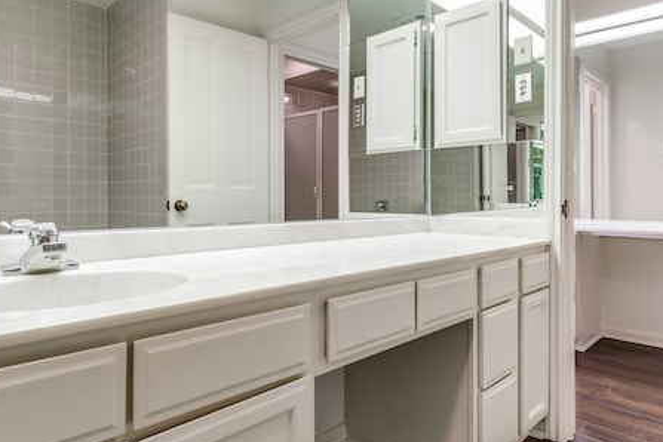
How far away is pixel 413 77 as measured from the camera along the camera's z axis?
2.19 m

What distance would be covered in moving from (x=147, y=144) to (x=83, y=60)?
27 cm

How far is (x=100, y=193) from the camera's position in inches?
46.5

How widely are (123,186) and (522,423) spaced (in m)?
1.56

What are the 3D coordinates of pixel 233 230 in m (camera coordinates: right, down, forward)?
(-0.32, 0.03, 1.46)

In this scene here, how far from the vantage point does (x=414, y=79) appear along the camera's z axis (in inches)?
86.5

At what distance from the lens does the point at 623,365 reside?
2.69 metres

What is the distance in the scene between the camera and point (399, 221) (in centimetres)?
202

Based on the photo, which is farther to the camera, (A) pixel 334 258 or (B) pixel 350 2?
(B) pixel 350 2

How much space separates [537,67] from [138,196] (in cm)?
162

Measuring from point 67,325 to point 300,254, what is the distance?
80 cm

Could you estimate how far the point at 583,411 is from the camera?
214cm

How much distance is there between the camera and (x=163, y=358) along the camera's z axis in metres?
0.70

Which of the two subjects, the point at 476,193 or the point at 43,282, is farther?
the point at 476,193

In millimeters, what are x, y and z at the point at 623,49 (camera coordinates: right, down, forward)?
(2379, -1405, 3736)

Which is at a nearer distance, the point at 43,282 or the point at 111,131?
the point at 43,282

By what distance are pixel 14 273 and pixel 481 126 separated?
6.08 ft

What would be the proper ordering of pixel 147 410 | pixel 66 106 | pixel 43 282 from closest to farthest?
pixel 147 410 → pixel 43 282 → pixel 66 106

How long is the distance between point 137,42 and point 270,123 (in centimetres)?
50

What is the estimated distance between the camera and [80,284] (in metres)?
1.00

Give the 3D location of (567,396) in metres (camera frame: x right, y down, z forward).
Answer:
(0.92, 0.69, 1.87)

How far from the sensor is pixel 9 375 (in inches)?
21.9

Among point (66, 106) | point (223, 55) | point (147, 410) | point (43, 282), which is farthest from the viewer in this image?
point (223, 55)
